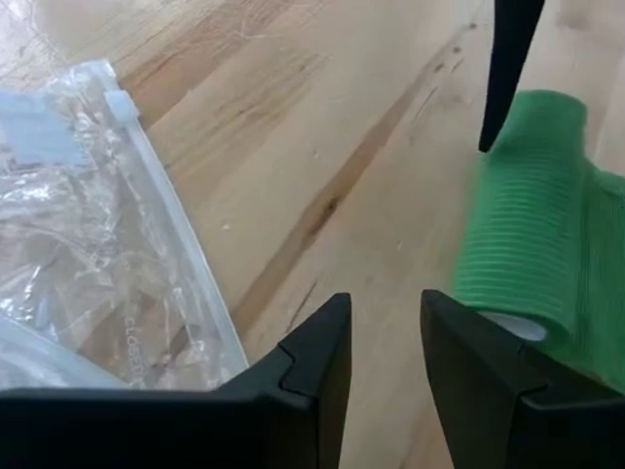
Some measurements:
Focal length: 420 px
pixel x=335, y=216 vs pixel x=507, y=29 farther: Pixel x=335, y=216.
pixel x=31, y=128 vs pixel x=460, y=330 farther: Pixel x=31, y=128.
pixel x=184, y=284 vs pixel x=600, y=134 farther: Pixel x=600, y=134.
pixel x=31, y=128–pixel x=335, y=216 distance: 12.7cm.
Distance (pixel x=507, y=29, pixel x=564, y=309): 9.0cm.
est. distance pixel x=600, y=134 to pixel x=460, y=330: 19.1cm.
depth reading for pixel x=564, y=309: 12.8cm.
